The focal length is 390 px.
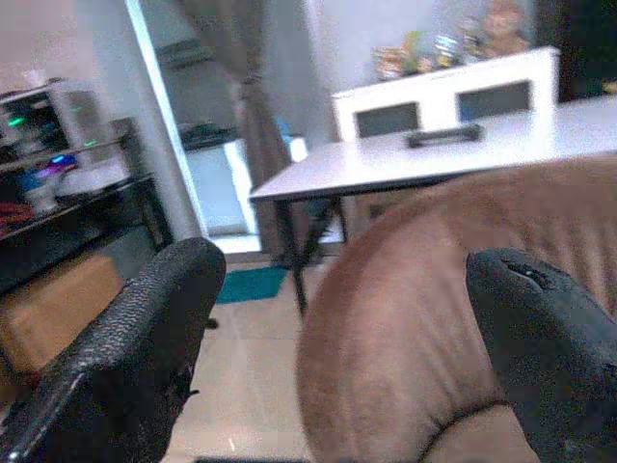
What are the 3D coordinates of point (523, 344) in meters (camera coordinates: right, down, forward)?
(0.040, 0.021, 0.076)

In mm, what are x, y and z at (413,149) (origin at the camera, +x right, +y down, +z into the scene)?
(262, -230, 1055)

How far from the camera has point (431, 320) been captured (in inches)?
23.78

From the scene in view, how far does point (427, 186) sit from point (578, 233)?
0.952 ft

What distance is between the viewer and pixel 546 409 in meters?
0.070

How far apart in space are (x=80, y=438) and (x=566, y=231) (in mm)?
695

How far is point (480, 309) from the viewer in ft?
0.316

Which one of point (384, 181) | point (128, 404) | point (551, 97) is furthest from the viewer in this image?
point (551, 97)

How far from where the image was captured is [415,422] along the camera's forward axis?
570 millimetres

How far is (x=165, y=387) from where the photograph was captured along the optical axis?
69 mm

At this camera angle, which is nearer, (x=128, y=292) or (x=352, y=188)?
(x=128, y=292)

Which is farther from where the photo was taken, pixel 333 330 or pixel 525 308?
pixel 333 330

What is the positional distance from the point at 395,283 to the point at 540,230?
0.817ft

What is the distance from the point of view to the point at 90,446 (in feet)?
0.203

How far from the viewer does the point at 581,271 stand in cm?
59.3

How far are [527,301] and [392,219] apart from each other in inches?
24.27

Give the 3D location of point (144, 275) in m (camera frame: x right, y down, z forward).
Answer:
(-0.034, 0.008, 0.078)

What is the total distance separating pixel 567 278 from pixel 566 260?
2.046 ft

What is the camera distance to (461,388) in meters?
0.632

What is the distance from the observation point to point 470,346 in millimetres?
628

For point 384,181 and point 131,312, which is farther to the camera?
point 384,181

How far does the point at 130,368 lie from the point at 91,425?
1.0 cm

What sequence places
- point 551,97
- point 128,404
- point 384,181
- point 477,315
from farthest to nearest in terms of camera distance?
point 551,97 > point 384,181 > point 477,315 > point 128,404
